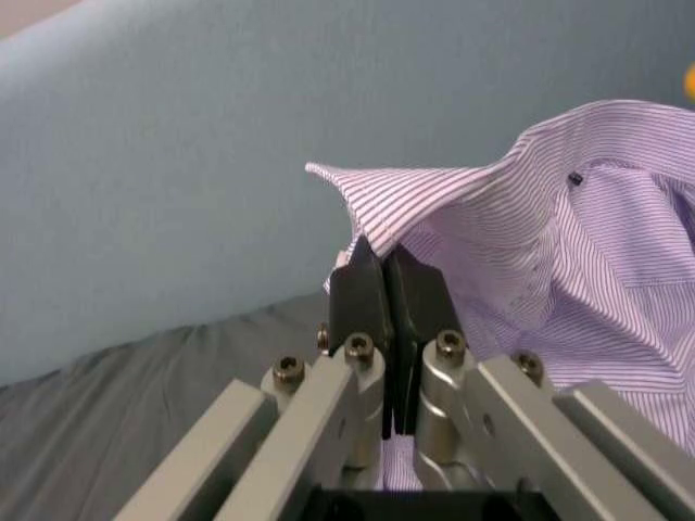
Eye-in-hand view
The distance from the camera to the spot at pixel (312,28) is 42.8 centimeters.
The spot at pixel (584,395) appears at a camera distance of 7.1 centimeters.
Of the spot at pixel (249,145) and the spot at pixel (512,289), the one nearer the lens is the spot at pixel (512,289).
